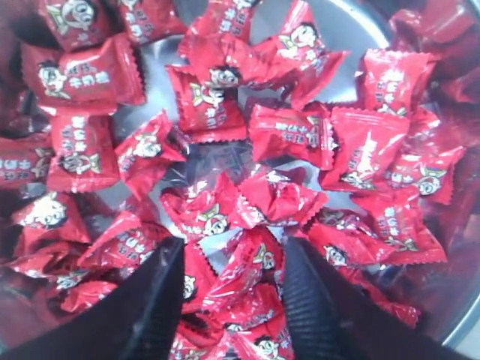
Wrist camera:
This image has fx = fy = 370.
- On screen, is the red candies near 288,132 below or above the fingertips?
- above
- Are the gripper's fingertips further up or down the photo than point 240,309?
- up
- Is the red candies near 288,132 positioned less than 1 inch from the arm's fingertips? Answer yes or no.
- no
